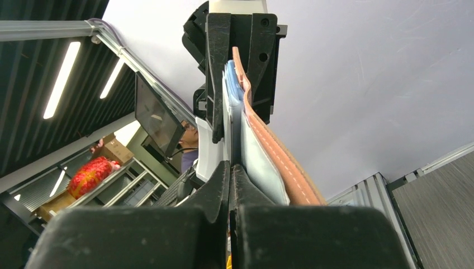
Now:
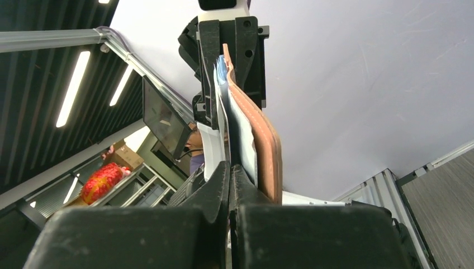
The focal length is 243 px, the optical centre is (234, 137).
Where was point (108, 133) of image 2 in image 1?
[98, 126]
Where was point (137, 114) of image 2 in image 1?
[128, 107]
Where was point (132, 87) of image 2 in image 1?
[124, 80]
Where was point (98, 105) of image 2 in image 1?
[88, 97]
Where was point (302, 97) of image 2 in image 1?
[297, 99]
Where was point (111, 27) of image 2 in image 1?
[103, 19]
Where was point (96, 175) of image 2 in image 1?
[84, 169]
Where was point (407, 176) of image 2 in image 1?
[397, 180]
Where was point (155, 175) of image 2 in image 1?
[145, 170]
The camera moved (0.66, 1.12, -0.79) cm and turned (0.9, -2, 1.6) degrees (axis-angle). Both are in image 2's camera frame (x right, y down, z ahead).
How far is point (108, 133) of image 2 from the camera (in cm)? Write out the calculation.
Match in image 1: (98, 126)
Lens distortion: small
Corrected for the turn = (98, 126) rotated by (-0.9, 2, -1.6) degrees = (109, 134)
Parallax in x = 109 - 108 = 1 px, too small to triangulate
Depth: about 442.4 cm
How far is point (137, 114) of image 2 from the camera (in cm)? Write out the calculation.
Match in image 1: (128, 107)
Lens distortion: small
Corrected for the turn = (128, 107) rotated by (-0.9, 2, -1.6) degrees = (137, 114)
Parallax in x = 137 - 137 = 0 px, too small to triangulate
Depth: about 482.8 cm
